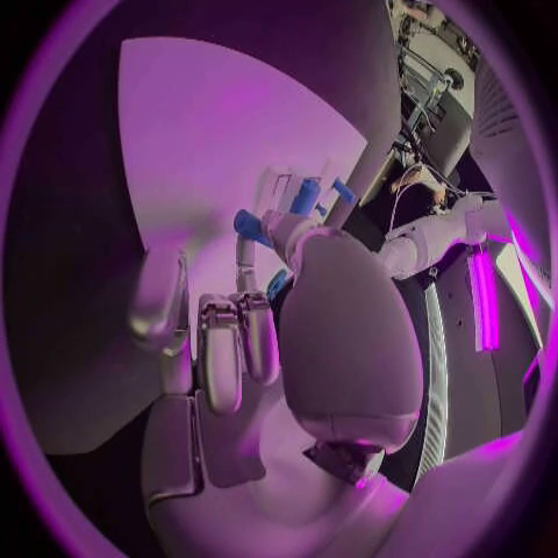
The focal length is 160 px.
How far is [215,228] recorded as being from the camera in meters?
0.131

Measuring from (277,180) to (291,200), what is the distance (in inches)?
1.40

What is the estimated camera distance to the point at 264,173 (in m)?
0.130

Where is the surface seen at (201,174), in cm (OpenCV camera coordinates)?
(-4.9, -5.5, 8.9)

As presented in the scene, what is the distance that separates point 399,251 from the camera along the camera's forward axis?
1.064ft

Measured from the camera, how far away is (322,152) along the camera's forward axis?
17.0 centimetres

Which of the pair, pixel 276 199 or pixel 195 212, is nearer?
pixel 195 212

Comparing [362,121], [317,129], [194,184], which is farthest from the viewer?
[362,121]

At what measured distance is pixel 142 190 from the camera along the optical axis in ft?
0.210

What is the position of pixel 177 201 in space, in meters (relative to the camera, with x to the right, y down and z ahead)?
(-0.064, -0.041, 0.087)

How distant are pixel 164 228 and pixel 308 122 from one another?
147mm

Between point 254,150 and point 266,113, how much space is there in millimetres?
25

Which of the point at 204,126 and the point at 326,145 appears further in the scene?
the point at 326,145

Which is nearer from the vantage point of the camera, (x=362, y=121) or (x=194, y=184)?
(x=194, y=184)

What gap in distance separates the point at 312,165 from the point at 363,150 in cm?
20.6

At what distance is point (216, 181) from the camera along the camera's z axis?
101 millimetres

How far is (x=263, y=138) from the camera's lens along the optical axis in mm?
104

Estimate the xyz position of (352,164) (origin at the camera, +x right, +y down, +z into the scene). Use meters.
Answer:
(0.164, -0.192, 0.271)

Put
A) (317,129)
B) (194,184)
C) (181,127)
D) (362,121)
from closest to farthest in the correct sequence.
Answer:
1. (181,127)
2. (194,184)
3. (317,129)
4. (362,121)

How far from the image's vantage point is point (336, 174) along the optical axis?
9.47 inches

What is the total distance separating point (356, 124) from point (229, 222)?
0.760 feet

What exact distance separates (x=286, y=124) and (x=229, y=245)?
0.361ft

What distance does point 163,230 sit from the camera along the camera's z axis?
0.299 feet
